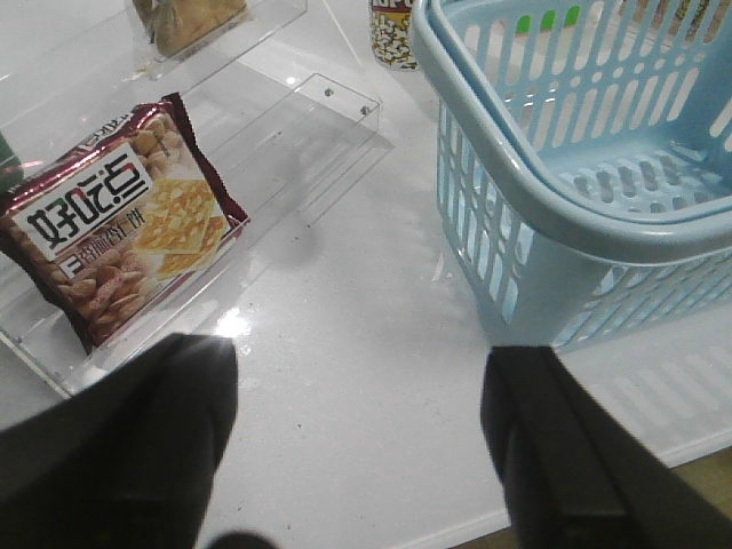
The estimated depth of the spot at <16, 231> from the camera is 31.9cm.
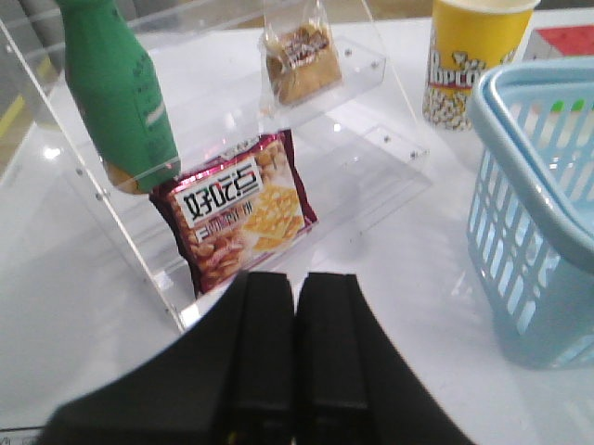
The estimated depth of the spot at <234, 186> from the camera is 40.4cm.
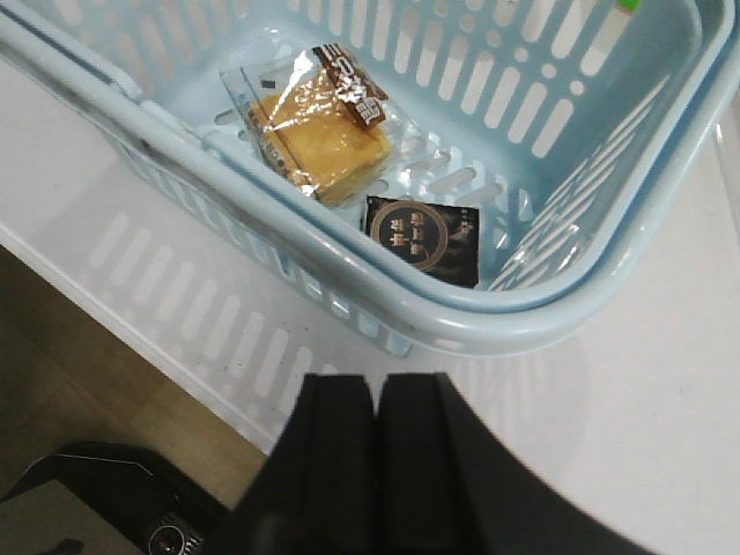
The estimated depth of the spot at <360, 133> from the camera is 36.0cm.
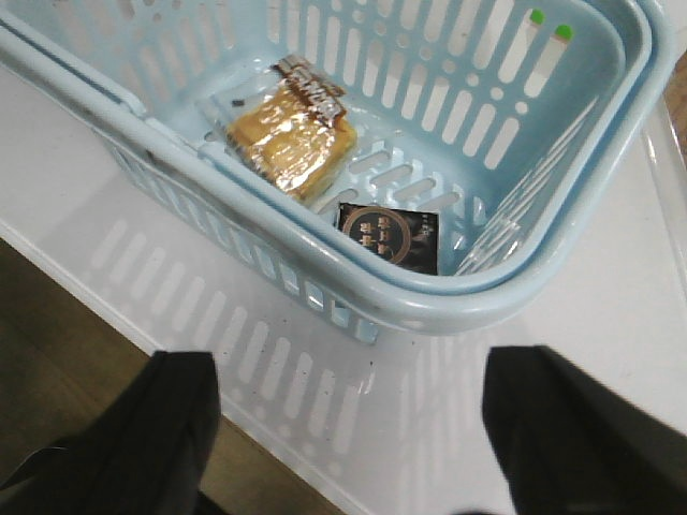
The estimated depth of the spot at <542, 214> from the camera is 20.8cm.
